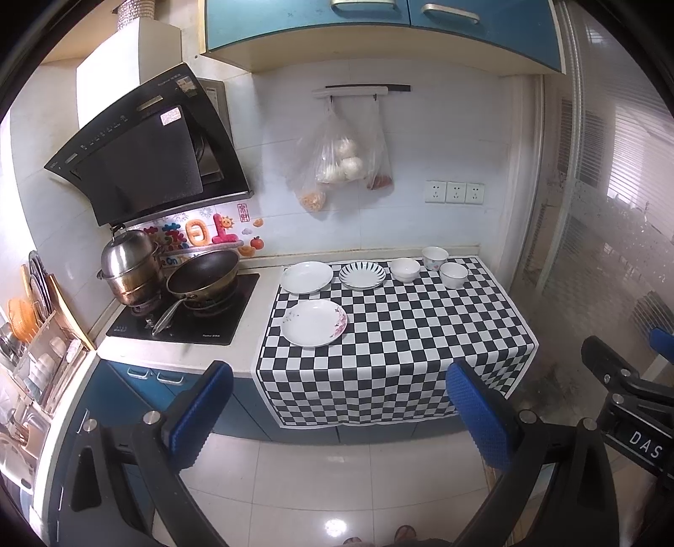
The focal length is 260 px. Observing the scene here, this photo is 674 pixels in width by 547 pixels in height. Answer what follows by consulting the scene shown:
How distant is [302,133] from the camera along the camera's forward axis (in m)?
0.681

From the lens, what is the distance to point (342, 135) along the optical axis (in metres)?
0.635

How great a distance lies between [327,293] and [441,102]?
746 mm

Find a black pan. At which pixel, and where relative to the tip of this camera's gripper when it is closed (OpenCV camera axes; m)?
[202, 279], offset (-0.482, -0.045, 0.697)

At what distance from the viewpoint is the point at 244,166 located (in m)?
0.730

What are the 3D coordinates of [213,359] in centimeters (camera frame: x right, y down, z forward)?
(-35.0, 21.8, 64.4)

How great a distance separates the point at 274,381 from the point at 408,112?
86.8cm

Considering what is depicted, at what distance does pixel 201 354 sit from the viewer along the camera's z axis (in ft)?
2.158

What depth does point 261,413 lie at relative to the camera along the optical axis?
0.770 metres

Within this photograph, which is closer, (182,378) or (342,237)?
(182,378)

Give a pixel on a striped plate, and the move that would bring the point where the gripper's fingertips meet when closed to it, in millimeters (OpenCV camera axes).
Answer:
[363,275], offset (95, -60, 786)

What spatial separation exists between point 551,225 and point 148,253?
1.439m

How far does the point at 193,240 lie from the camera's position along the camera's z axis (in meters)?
0.881

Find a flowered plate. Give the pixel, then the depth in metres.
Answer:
[314,322], 0.745 metres

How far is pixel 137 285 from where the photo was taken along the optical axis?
0.687m

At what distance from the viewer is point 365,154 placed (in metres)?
0.697

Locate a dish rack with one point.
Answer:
[33, 336]

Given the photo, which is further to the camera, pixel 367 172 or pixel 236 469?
pixel 236 469

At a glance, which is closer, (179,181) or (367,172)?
(179,181)

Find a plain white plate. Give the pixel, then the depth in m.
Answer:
[307, 276], 0.942 m

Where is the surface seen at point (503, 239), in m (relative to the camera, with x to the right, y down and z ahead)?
(0.698, -0.179, 0.898)

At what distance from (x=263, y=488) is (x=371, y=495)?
49.0 cm

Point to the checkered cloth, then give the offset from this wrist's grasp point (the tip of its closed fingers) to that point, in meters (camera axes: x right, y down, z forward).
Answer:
(400, 336), offset (0.173, 0.113, 0.539)
